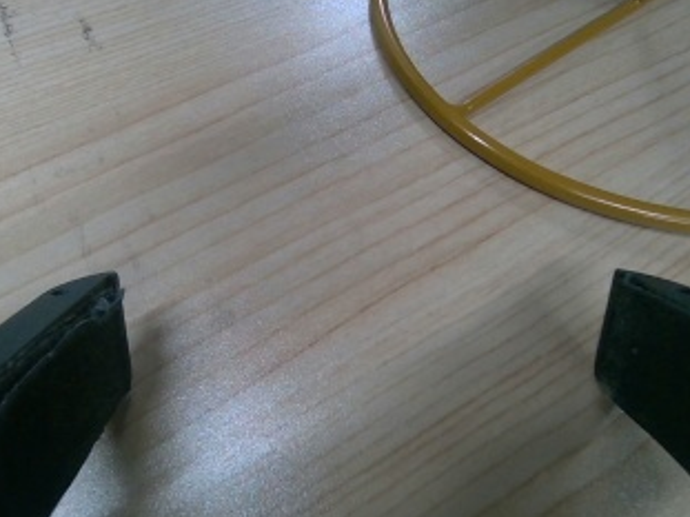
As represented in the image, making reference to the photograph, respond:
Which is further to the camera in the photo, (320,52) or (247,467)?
(320,52)

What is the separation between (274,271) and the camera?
137 millimetres

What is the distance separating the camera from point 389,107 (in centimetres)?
16.6

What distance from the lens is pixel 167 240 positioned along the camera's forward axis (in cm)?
13.9

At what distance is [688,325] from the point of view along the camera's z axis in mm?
81

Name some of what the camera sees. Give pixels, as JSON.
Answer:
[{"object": "yellow wire ring", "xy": [529, 178]}]

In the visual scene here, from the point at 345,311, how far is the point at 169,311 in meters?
0.048

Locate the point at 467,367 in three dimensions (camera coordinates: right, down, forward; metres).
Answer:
(0.032, 0.029, 0.129)

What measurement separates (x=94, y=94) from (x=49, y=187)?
0.130ft

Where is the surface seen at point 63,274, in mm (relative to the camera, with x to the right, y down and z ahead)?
(-81, 4, 132)

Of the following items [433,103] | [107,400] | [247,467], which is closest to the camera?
[107,400]

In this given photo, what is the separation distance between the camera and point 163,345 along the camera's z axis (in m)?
0.126

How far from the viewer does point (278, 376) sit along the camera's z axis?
0.124m

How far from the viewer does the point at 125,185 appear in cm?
14.6

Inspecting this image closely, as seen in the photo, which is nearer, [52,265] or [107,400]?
[107,400]

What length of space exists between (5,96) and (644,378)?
0.202 metres

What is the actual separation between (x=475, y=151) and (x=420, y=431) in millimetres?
88

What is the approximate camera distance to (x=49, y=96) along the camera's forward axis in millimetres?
160
